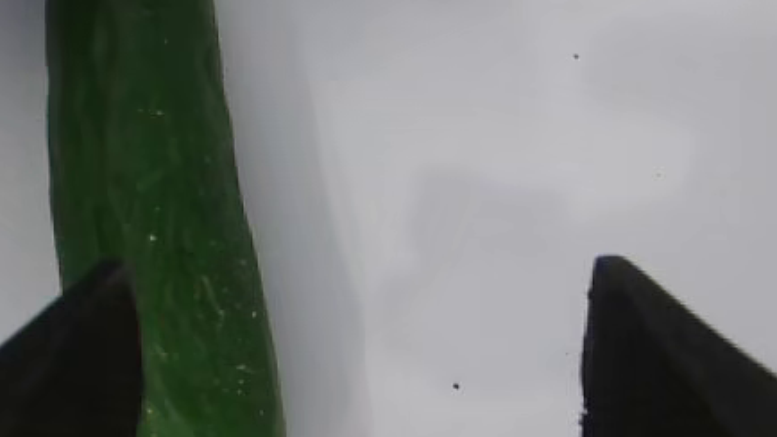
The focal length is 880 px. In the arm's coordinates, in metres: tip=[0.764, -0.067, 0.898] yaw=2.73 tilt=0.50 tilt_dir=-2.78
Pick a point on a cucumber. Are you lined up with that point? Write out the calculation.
Cucumber: at (160, 240)
Where the gripper would land: (245, 236)
Error right in the image ≈ -0.018 m
Error up in the image ≈ 0.001 m
Image right, in the arm's axes = (cos(yaw), sin(yaw)) = (cos(2.73), sin(2.73)) = (-0.916, 0.400)
Image up, in the arm's axes = (-sin(yaw), cos(yaw)) = (-0.400, -0.916)
Move = error right · image right + error up · image up = -0.018 · (-0.916, 0.400) + 0.001 · (-0.400, -0.916) = (0.016, -0.008) m
Goal = tip + move = (0.764, -0.067) + (0.016, -0.008) = (0.780, -0.075) m
Length of the move = √(0.016² + (-0.008)²) = 0.018 m
Lined up (within 0.02 m)? 0.018 < 0.02, so yes
